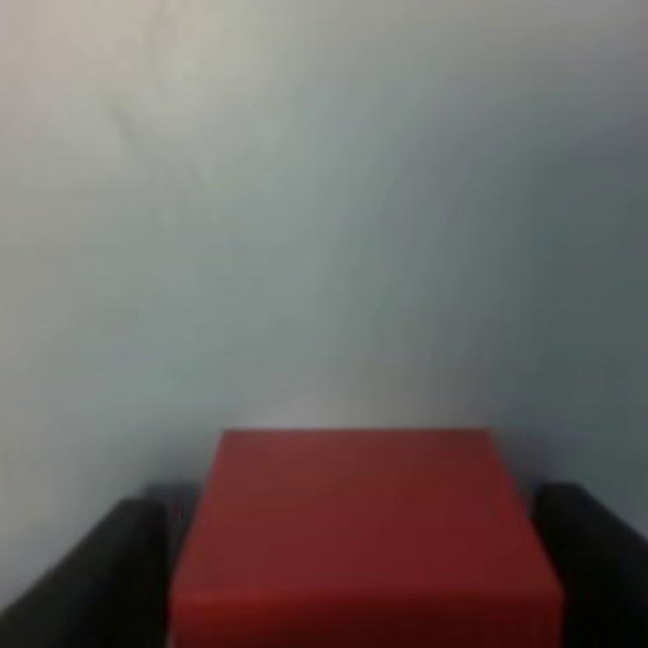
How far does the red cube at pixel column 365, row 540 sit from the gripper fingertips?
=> approx. 0.024 m
